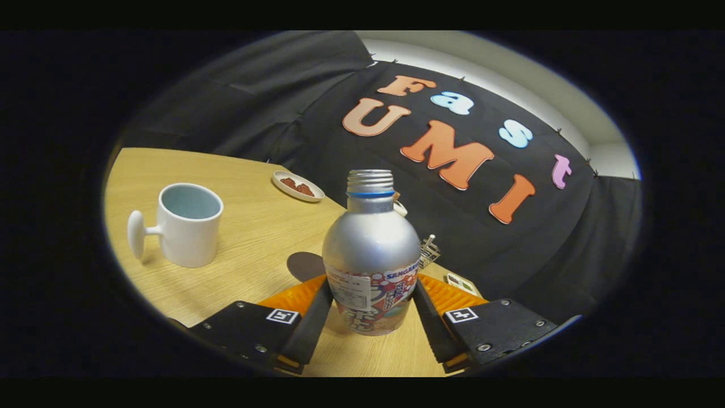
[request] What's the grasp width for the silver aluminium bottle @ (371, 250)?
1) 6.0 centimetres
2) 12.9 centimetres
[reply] 1
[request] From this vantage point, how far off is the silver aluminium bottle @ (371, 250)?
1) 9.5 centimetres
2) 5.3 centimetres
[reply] 1
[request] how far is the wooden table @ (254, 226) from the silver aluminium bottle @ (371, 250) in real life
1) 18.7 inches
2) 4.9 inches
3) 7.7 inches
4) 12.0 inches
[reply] 4
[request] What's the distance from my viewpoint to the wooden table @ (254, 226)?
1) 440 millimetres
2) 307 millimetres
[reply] 2
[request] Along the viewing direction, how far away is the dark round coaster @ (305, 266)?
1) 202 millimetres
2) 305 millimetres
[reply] 2
